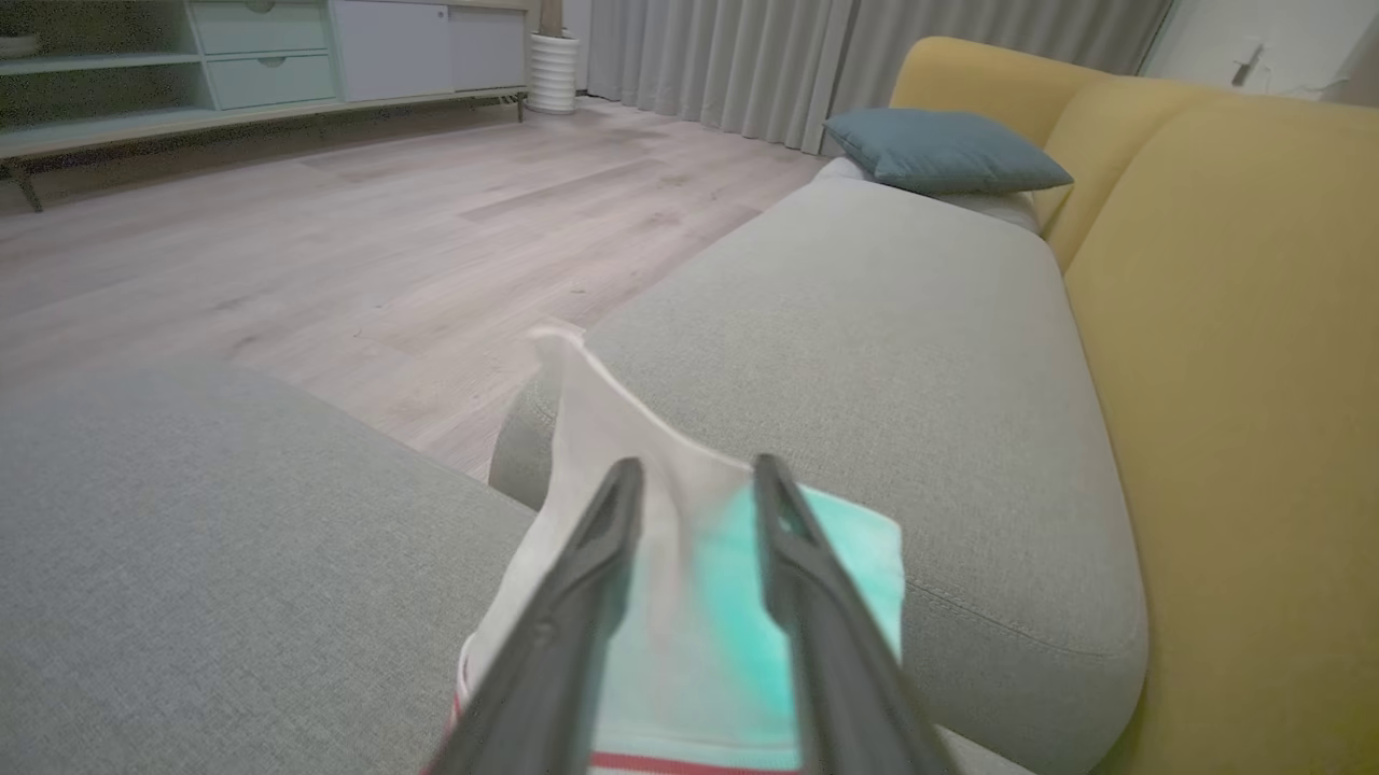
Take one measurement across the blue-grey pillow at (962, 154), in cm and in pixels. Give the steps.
Real size ≈ 49.1 cm
Endpoints: (842, 147), (1052, 160)
Apparent size = √((1052 - 842)² + (160 - 147)²) = 210 px
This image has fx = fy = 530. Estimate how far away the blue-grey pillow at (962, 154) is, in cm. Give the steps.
Depth = focal length × real size / apparent size = 530 × 49.1 / 210 = 123.9 cm
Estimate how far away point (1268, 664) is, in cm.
30.6
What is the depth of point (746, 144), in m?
3.047
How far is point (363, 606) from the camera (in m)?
0.253
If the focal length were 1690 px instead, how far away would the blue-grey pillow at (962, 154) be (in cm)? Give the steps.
Depth = focal length × real size / apparent size = 1690 × 49.1 / 210 = 395.1 cm
